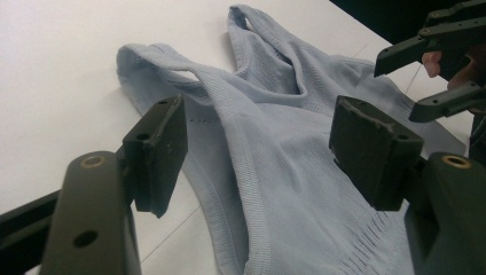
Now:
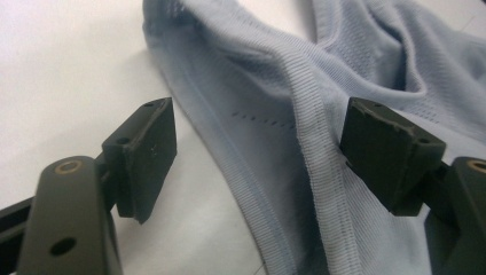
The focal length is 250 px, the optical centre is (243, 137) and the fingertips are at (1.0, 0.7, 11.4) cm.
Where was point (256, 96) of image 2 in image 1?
[194, 107]
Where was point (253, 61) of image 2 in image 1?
[191, 86]
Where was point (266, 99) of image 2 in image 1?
[200, 108]
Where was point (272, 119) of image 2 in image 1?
[203, 119]
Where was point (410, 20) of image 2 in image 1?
[298, 50]
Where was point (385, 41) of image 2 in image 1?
[281, 65]
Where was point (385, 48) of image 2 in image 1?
[282, 69]
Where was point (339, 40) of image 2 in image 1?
[253, 68]
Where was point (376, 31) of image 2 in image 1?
[275, 59]
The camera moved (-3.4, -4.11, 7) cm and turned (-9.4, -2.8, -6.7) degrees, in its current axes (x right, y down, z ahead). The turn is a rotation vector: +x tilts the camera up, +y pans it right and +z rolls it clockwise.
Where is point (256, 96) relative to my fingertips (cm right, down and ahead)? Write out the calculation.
Match in image 1: (194, 107)
Lens distortion: small
Without the rotation = (194, 107) rotated by (9.4, 2.8, 6.7) degrees = (211, 60)
Shift in x = 211 - 256 = -45 px
Pixels from centre = 211 - 243 = -32 px
Depth = (focal length × move right - pixels from centre × move ahead) / shift = (250 × (-3.4) - (-32) × 7) / (-45) = (-850 - (-224)) / (-45) = -626 / (-45) = 13.9 cm
Right of the camera = (x - centre x) × depth / focal length = (256 - 243) × 13.9 / 250 = 0.7 cm
Down from the camera = (y - centre y) × depth / focal length = (96 - 137) × 13.9 / 250 = -2.3 cm
From the fingertips = (right, down, depth) - fingertips = (0.7, -2.3, 13.9) - (1.0, 0.7, 11.4) = (-0.3, -3.0, 2.5) cm
Between the fingers? no
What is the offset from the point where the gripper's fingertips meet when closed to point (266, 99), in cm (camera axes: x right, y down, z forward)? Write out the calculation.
Match in image 1: (200, 108)
Lens distortion: small
Without the rotation = (200, 108) rotated by (9.4, 2.8, 6.7) degrees = (217, 61)
Shift in x = 217 - 266 = -49 px
Pixels from centre = 217 - 243 = -26 px
Depth = (focal length × move right - pixels from centre × move ahead) / shift = (250 × (-3.4) - (-26) × 7) / (-49) = (-850 - (-182)) / (-49) = -668 / (-49) = 13.6 cm
Right of the camera = (x - centre x) × depth / focal length = (266 - 243) × 13.6 / 250 = 1.3 cm
Down from the camera = (y - centre y) × depth / focal length = (99 - 137) × 13.6 / 250 = -2.1 cm
From the fingertips = (right, down, depth) - fingertips = (1.3, -2.1, 13.6) - (1.0, 0.7, 11.4) = (0.3, -2.8, 2.2) cm
Between the fingers? no
